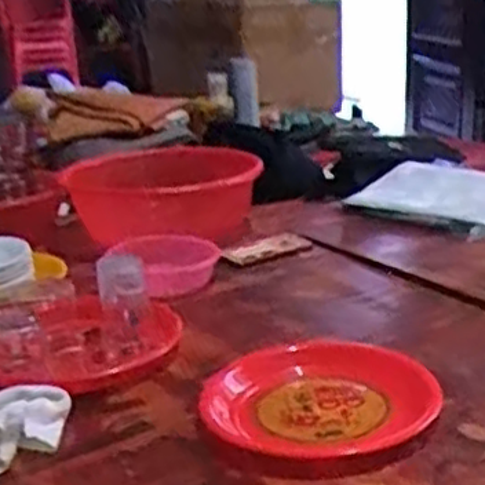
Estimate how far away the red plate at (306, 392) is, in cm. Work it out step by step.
Edges: (198, 400), (443, 400)
Real span ~ 27.7 cm
Apparent span = 443 - 198 = 245 px
Focal length ~ 850 px
Depth = focal length * real span / apparent span = 850 * 27.7 / 245 = 96.1 cm
